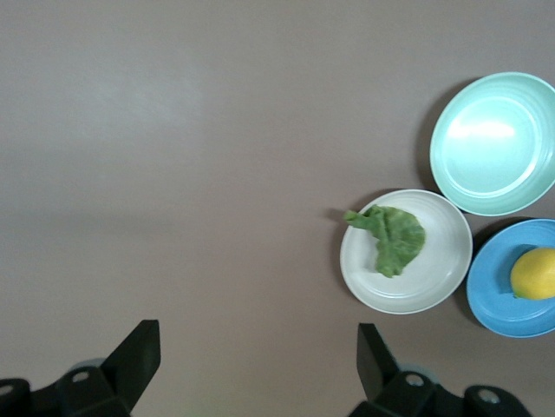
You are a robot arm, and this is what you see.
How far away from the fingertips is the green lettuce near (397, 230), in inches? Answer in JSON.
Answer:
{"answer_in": 15.4}
